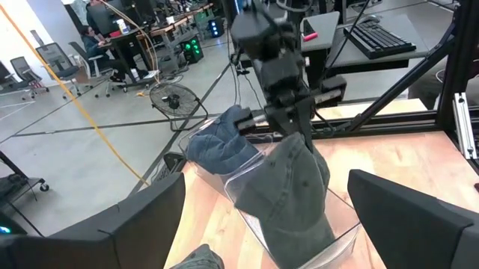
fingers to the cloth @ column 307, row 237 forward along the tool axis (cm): 18.8
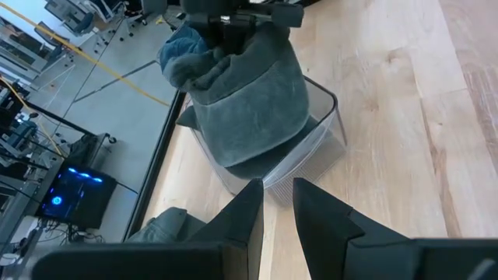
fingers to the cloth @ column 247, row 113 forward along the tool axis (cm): 15.6
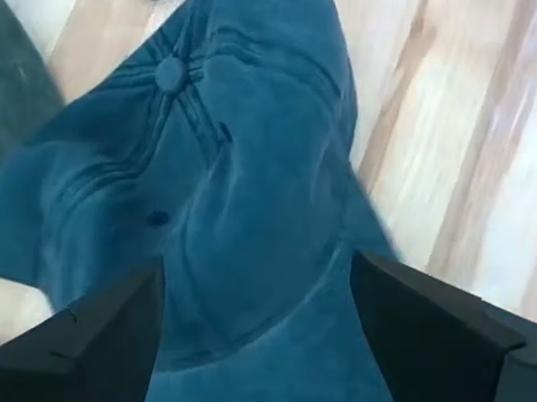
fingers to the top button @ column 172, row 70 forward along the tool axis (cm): 11.1
